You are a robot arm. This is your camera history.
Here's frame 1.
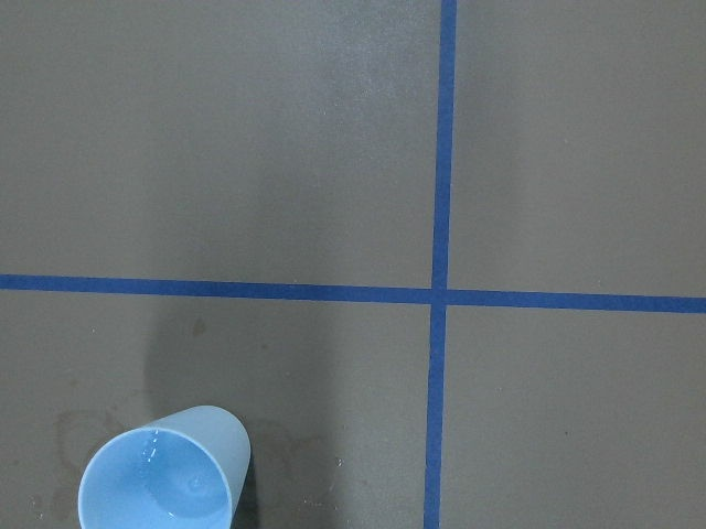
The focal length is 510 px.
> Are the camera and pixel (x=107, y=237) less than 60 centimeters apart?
yes
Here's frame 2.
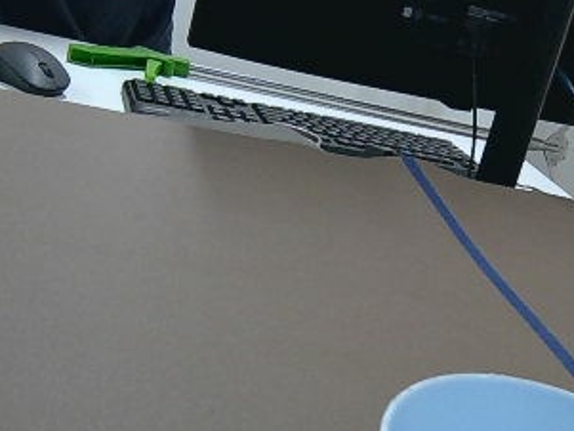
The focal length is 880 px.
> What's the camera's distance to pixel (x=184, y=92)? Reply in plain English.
The depth at pixel (x=184, y=92) is 108.3 centimeters.
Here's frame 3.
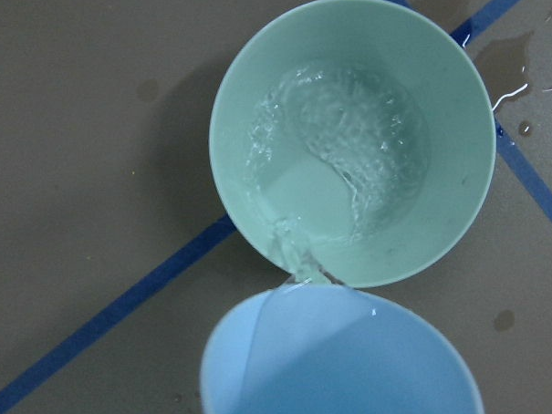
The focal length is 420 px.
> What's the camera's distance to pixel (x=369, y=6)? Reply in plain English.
In camera coordinates, pixel (x=369, y=6) has a depth of 17.4 centimeters.
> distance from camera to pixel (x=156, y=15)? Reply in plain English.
Looking through the camera, pixel (x=156, y=15) is about 21.2 centimeters away.
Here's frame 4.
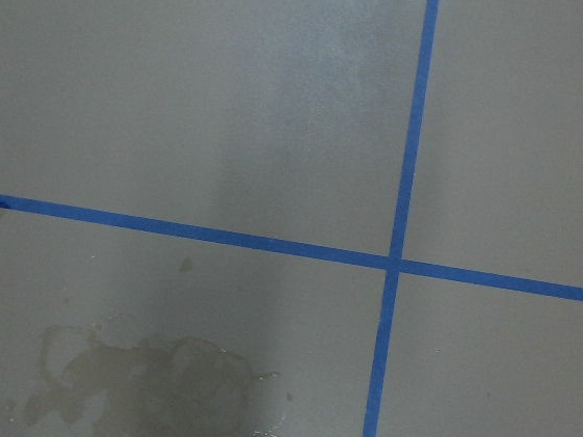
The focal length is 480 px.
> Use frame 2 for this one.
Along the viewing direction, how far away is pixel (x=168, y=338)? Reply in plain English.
The camera sees pixel (x=168, y=338) at a depth of 35.2 centimeters.
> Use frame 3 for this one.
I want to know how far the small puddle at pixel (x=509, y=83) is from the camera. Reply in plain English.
The distance from the camera to the small puddle at pixel (x=509, y=83) is 22.3 centimeters.
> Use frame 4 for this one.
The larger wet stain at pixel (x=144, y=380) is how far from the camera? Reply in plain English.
The range from the camera to the larger wet stain at pixel (x=144, y=380) is 35.8 centimeters.
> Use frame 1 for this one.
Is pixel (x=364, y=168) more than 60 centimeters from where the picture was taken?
no
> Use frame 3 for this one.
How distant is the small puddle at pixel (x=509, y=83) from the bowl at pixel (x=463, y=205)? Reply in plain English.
A straight line from the bowl at pixel (x=463, y=205) to the small puddle at pixel (x=509, y=83) would be 8.8 centimeters long.
